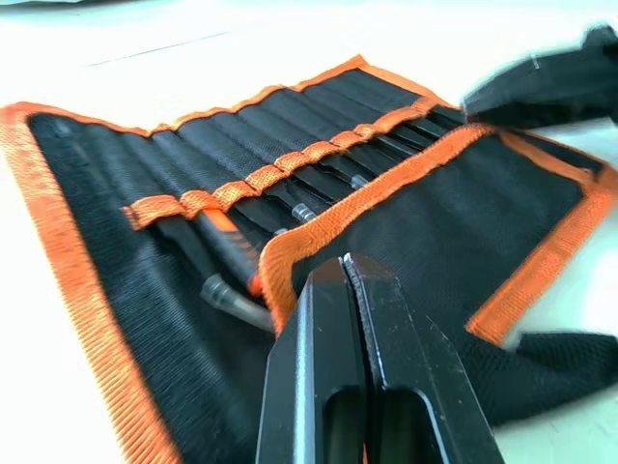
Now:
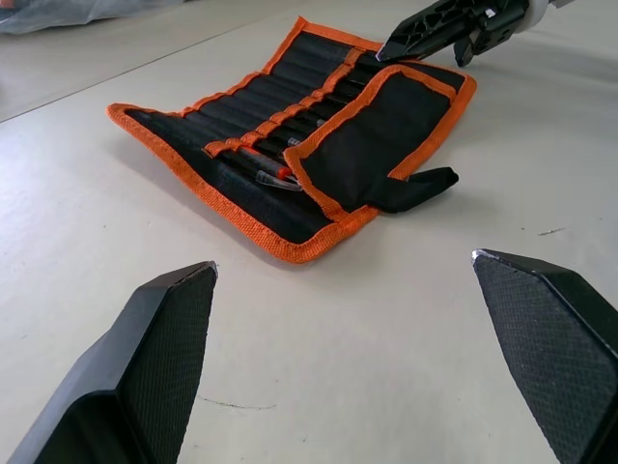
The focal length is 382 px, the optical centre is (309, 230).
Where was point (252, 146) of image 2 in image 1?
[228, 210]
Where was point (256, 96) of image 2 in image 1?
[269, 119]
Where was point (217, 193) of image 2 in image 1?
[107, 319]
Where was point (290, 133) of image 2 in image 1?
[301, 195]
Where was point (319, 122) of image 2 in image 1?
[356, 180]
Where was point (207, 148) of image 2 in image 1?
[135, 207]
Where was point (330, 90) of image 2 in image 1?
[385, 130]
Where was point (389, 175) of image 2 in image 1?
[471, 324]
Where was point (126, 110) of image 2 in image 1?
[34, 115]
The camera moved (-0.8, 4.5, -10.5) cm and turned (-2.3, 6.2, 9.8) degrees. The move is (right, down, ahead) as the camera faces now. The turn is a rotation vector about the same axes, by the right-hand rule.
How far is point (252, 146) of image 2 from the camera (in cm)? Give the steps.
Same point in image 1: (228, 210)
Lens distortion: small
With the camera's turn undone = (228, 210) rotated by (2.3, -6.2, -9.8) degrees = (180, 212)
Shift in x = 180 - 252 = -72 px
Pixels from centre = 180 - 309 = -129 px
Depth = (focal length × move right - pixels from centre × move ahead) / shift = (382 × (-0.8) - (-129) × (-10.5)) / (-72) = (-305.6 - 1354.5) / (-72) = -1660.1 / (-72) = 23.1 cm
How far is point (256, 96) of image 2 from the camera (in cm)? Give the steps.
Same point in image 1: (269, 119)
Lens distortion: small
With the camera's turn undone = (269, 119) rotated by (2.3, -6.2, -9.8) degrees = (206, 112)
Shift in x = 206 - 256 = -50 px
Pixels from centre = 206 - 309 = -103 px
Depth = (focal length × move right - pixels from centre × move ahead) / shift = (382 × (-0.8) - (-103) × (-10.5)) / (-50) = (-305.6 - 1081.5) / (-50) = -1387.1 / (-50) = 27.7 cm
